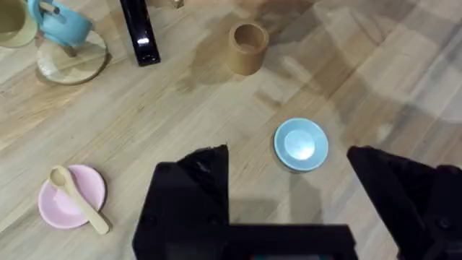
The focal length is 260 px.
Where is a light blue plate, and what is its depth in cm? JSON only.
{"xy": [300, 138], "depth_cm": 38.9}
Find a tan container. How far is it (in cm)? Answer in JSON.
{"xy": [249, 37], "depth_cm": 40.4}
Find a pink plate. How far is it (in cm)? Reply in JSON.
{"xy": [60, 212], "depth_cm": 32.8}
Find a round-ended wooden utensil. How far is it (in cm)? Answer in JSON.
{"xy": [60, 178], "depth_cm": 33.3}
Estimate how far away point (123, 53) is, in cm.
41.8
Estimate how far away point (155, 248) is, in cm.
9.7
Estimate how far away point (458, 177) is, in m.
0.119
